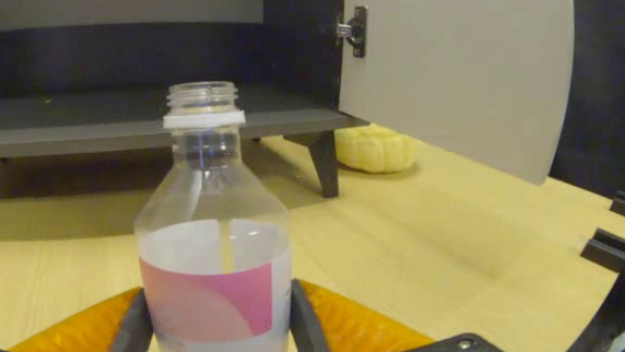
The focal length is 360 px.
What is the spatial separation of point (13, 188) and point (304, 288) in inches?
18.55

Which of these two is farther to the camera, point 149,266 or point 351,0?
point 351,0

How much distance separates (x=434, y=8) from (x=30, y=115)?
17.75 inches

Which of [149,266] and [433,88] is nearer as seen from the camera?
[149,266]

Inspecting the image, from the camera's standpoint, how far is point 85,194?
0.408 meters

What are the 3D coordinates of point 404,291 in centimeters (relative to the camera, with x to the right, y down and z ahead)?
(10.8, 14.5, 35.9)

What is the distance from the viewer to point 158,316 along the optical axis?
118 millimetres

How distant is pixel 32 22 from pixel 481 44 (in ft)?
1.902

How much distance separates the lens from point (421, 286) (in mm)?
369

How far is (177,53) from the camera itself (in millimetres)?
511

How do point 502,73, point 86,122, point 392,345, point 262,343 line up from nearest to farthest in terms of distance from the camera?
point 392,345, point 262,343, point 502,73, point 86,122

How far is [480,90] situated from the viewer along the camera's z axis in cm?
26.2

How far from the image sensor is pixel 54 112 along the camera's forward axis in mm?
314

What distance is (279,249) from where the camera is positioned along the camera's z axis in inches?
4.96

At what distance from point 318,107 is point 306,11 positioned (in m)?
0.161

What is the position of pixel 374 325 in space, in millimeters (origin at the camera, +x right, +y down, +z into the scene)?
(27, 63, 119)

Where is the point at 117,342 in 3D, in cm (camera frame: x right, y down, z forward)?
(-6.0, 7.0, 9.6)

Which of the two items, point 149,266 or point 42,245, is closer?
point 149,266

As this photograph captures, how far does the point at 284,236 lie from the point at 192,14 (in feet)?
1.706

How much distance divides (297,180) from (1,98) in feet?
1.578

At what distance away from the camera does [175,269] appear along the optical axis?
4.31 inches

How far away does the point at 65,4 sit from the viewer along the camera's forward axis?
36.1 cm

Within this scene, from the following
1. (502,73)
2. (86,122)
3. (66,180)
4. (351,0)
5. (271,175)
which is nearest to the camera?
(502,73)
